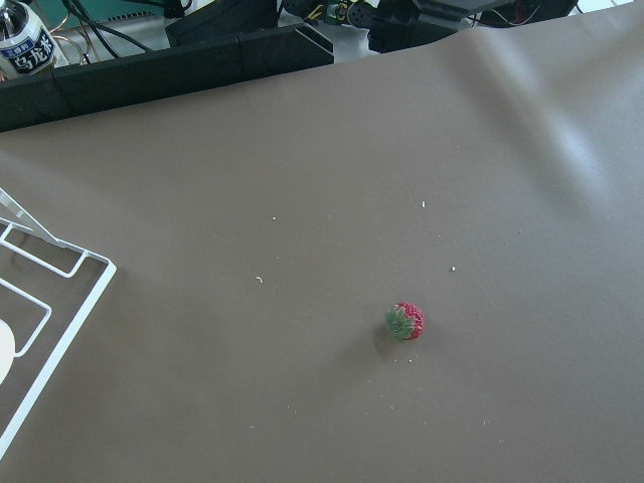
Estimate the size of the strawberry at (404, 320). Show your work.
Physical size ~ 3.0 cm
Opposite edges: (385, 320), (423, 320)
Size in the image = 423 - 385 = 38 px
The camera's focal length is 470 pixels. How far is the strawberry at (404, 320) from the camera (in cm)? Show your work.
Distance from the camera = focal length * physical size / size in the image = 470 * 3.0 / 38 = 37.1 cm
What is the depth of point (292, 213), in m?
0.450
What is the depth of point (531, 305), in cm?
41.8
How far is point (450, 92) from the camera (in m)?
0.524
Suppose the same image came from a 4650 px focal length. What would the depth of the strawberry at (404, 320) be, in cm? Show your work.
Distance from the camera = focal length * physical size / size in the image = 4650 * 3.0 / 38 = 367.1 cm
